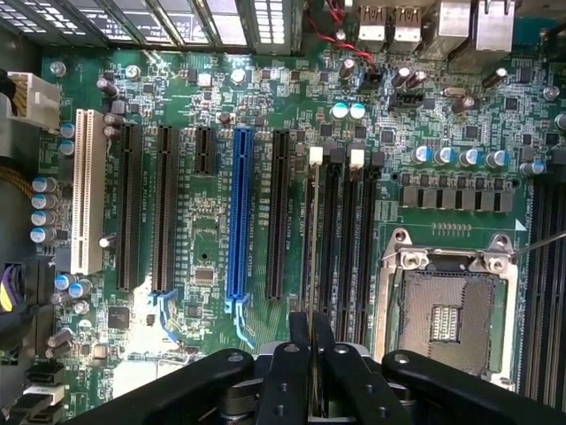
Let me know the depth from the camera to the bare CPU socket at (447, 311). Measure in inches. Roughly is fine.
7 in.

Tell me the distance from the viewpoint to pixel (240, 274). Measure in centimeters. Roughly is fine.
18 cm.

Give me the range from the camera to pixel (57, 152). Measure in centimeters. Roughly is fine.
19 cm.

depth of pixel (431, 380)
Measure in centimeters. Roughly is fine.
9 cm.

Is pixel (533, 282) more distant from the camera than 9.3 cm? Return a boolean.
True

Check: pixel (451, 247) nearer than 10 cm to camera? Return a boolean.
False

